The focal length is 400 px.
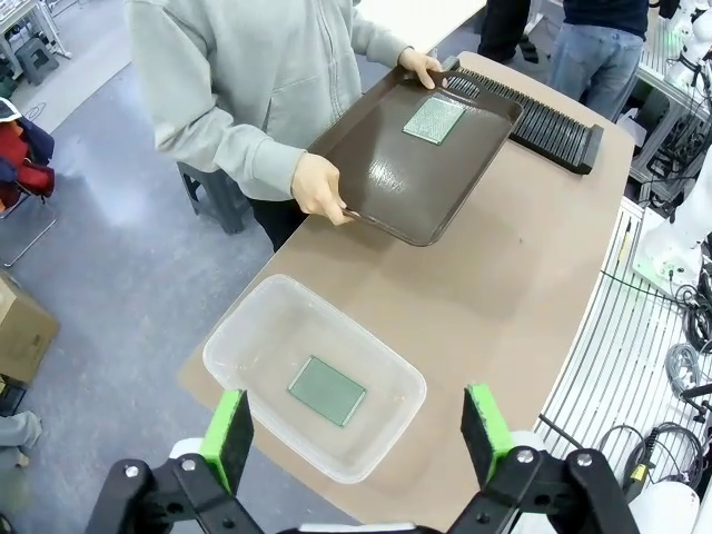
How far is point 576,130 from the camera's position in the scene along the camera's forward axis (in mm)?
914

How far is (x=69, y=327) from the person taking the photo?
1649mm

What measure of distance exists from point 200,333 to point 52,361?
873mm

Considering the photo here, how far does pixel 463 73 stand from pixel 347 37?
1.428ft

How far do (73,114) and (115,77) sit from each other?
45.1 cm

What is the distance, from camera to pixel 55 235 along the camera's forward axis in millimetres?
1898

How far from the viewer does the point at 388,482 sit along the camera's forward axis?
0.608 metres

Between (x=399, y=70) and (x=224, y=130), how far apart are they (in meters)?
0.398

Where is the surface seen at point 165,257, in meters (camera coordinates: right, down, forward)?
(-0.935, -0.069, 1.805)

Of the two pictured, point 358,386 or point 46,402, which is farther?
point 46,402

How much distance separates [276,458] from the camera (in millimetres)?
631

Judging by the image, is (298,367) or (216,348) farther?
(298,367)

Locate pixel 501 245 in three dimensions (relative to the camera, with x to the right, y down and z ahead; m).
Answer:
(0.299, -0.055, 0.795)

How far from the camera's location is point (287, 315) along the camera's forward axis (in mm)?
737

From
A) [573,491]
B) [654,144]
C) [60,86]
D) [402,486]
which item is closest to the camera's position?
[573,491]

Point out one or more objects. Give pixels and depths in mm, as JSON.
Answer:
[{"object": "PCB", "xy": [434, 117], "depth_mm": 712}]

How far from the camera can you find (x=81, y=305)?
1.703 m

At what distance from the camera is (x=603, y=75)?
1.221m
